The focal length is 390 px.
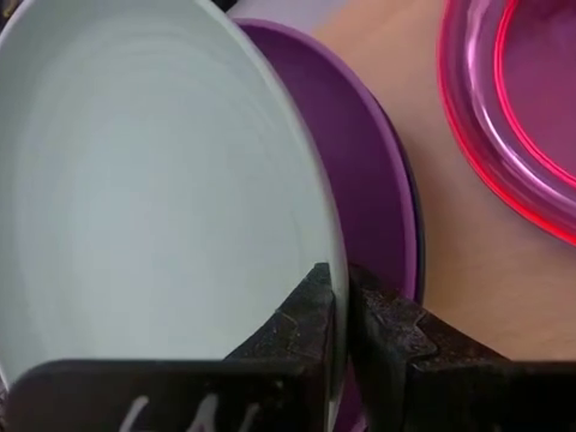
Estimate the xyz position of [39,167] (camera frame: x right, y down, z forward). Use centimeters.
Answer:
(-11.2, -2.2, 17.9)

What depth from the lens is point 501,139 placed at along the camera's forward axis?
13.1 cm

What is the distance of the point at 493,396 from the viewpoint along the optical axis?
37mm

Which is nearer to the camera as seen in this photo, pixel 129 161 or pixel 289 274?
pixel 289 274

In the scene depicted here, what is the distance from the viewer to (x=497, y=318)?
128 mm

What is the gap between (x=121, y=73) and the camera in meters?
0.14

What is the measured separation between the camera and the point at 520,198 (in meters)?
0.12

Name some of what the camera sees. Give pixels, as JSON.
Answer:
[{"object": "purple plate", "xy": [369, 180]}]

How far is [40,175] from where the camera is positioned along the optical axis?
180mm

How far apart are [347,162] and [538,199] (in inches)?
2.59

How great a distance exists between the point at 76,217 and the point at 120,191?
0.108ft

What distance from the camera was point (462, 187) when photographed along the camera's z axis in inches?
5.63

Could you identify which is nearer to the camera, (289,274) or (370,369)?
(370,369)

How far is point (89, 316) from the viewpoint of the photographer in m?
0.18

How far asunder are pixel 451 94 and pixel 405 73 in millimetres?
39

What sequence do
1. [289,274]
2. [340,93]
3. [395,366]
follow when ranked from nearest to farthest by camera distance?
[395,366] < [289,274] < [340,93]

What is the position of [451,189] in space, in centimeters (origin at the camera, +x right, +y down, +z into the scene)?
(6.2, -1.0, 14.5)

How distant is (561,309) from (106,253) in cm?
17.5
